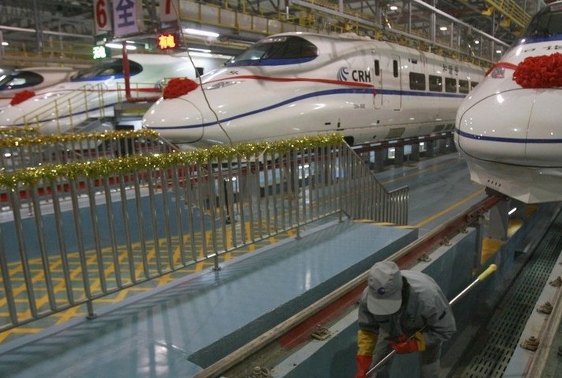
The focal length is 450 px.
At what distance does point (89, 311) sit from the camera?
3.42 m

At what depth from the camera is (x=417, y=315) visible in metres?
3.14

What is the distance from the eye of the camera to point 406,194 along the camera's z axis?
695 centimetres

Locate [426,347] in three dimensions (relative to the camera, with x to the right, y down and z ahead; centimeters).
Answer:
(108, 117, 326)

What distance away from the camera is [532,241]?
8.55 meters

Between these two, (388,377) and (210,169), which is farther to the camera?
(210,169)

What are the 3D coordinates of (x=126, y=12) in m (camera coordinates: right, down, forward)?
(-2.97, -3.38, 9.04)

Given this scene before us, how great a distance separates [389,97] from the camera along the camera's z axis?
30.8 feet

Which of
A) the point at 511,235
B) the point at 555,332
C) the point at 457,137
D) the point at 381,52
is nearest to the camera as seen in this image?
the point at 555,332

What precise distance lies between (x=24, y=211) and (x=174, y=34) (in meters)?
4.08

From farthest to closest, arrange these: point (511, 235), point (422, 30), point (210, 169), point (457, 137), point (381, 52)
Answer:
point (422, 30), point (381, 52), point (511, 235), point (457, 137), point (210, 169)

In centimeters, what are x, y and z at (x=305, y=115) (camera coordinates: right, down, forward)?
(41, -120, 753)

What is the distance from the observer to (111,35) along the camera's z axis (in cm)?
1145

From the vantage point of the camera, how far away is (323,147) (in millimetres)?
5487

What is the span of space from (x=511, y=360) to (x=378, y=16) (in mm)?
7904

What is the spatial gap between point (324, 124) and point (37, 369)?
598 cm

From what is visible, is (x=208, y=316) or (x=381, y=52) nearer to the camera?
(x=208, y=316)

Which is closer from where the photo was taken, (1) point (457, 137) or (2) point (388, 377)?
(2) point (388, 377)

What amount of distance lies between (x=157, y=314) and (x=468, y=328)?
4372mm

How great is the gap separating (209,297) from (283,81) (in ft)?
15.3

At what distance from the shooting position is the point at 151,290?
3888 millimetres

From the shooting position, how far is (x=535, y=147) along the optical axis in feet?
14.5

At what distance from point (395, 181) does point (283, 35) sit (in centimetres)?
438
